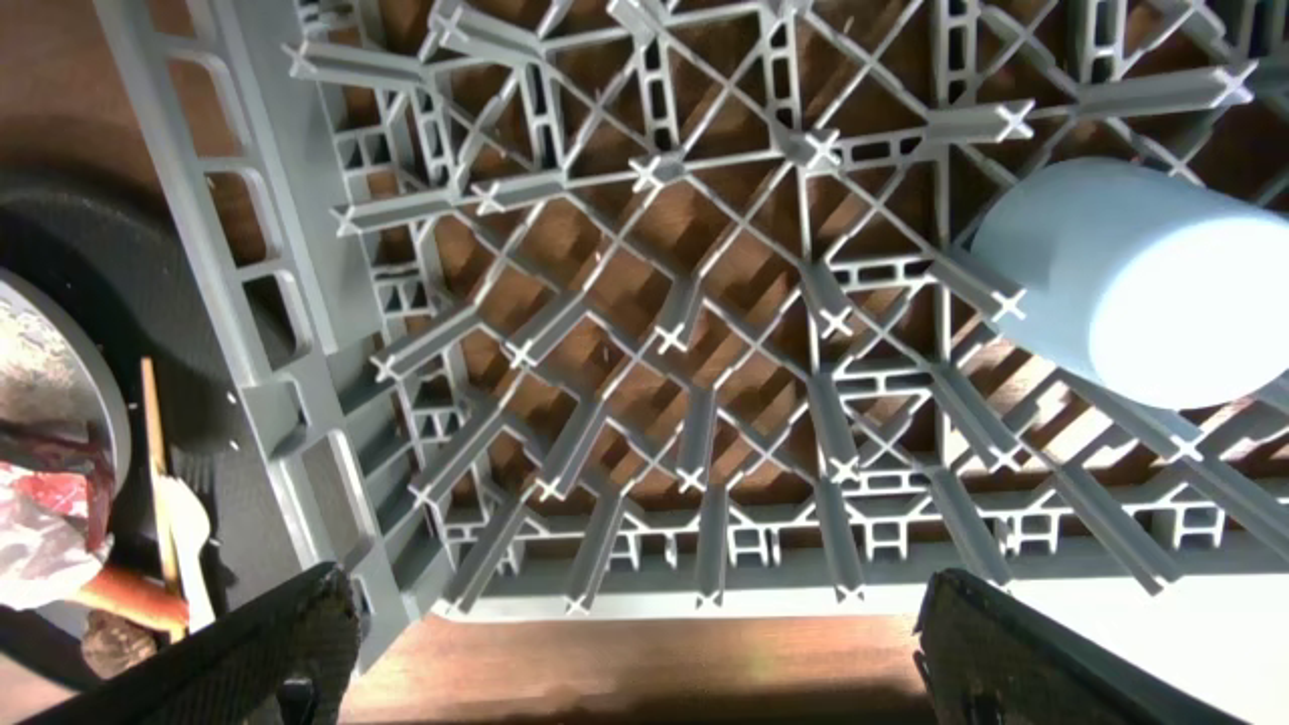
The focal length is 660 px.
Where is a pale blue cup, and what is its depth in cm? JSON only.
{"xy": [1149, 282], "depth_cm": 17.8}
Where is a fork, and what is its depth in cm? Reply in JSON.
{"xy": [180, 528], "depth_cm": 39.5}
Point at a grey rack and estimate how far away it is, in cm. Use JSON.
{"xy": [665, 303], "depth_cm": 29.0}
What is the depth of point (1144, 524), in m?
0.30
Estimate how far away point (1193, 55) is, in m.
0.24
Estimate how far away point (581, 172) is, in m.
0.29
